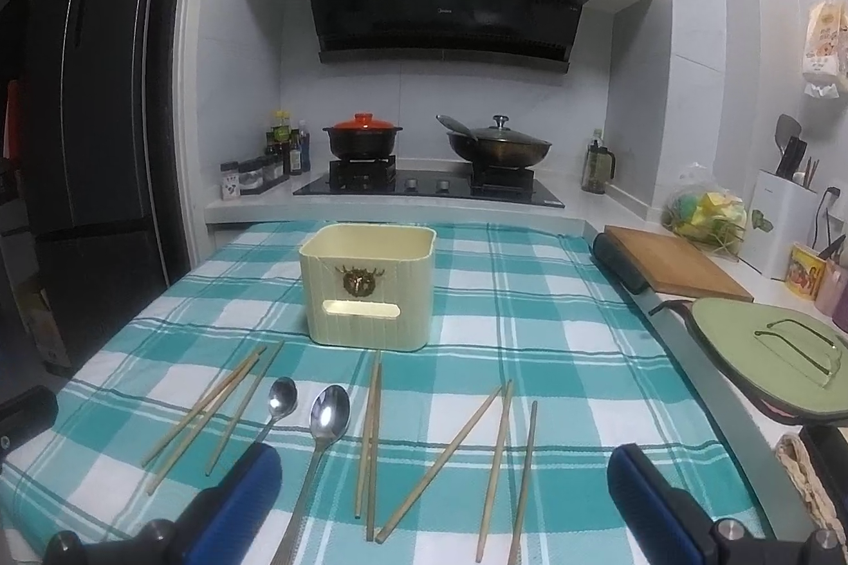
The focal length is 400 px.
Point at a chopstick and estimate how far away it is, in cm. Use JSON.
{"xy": [466, 430], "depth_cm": 38.6}
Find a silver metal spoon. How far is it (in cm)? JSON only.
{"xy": [329, 412], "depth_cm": 36.7}
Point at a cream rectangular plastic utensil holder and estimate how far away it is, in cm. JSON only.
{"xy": [365, 273], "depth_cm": 44.4}
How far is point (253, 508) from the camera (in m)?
0.091
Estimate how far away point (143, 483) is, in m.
0.276
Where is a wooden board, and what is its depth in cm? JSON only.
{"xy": [669, 262], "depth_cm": 63.2}
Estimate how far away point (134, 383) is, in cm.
39.5
